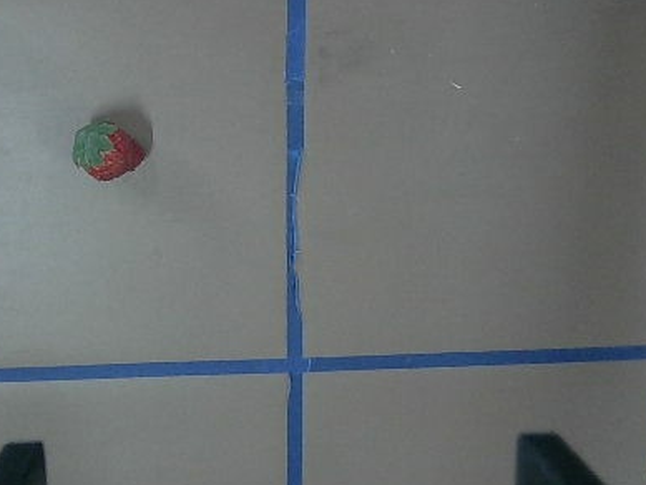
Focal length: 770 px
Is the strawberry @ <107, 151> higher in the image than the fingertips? Yes.
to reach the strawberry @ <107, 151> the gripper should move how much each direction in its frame Roughly 7.2 centimetres left, 4.7 centimetres up and 24.2 centimetres forward.
